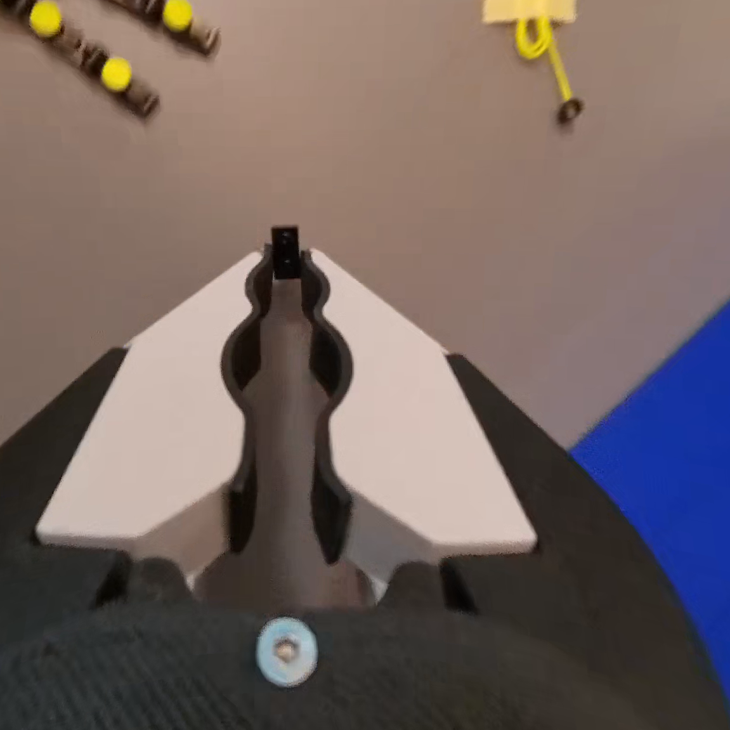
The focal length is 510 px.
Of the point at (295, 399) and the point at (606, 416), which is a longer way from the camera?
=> The more distant is the point at (606, 416).
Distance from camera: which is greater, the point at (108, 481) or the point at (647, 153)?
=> The point at (647, 153) lies farther out.
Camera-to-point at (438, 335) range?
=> It's roughly 184mm from the lens.
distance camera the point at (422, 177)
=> 172mm from the camera.
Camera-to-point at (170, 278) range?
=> Looks like 152mm.
